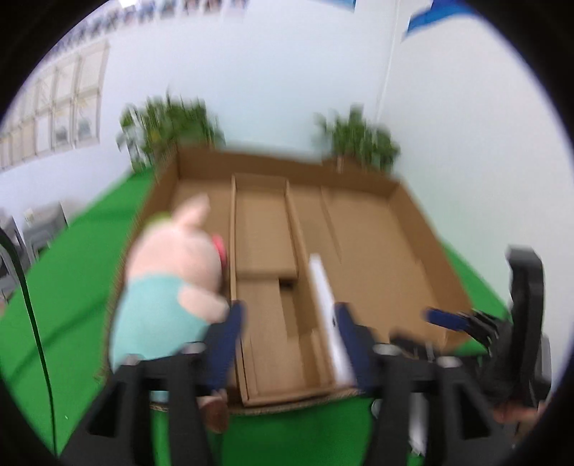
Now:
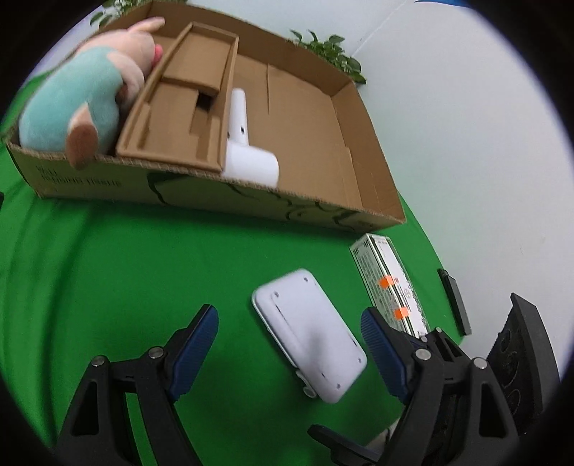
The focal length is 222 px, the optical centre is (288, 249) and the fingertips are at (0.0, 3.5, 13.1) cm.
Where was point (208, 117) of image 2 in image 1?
[295, 302]
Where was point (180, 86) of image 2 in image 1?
[259, 280]
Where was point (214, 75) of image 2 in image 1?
[286, 252]
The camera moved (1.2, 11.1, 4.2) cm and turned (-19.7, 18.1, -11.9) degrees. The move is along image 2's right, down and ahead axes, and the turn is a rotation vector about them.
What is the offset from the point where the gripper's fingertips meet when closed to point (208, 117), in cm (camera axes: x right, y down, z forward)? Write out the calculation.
Same point in image 1: (295, 302)
Lens distortion: too large to triangulate
Depth by eye ≈ 20.0 cm
Right of the camera ≈ -8.7 cm
Down from the camera ≈ -14.5 cm
Offset = (right, down, depth) − fingertips = (-8.7, -14.5, 20.0) − (0.0, 3.5, 13.1) = (-8.7, -18.0, 6.9) cm
Would closing now pinch that exact spot? no
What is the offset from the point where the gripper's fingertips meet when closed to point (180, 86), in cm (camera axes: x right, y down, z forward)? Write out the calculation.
Same point in image 1: (259, 280)
Lens distortion: too large to triangulate
Depth by eye ≈ 16.4 cm
Right of the camera ≈ -11.2 cm
Down from the camera ≈ -17.0 cm
Offset = (right, down, depth) − fingertips = (-11.2, -17.0, 16.4) − (0.0, 3.5, 13.1) = (-11.2, -20.5, 3.3) cm
Would closing now pinch that exact spot? no
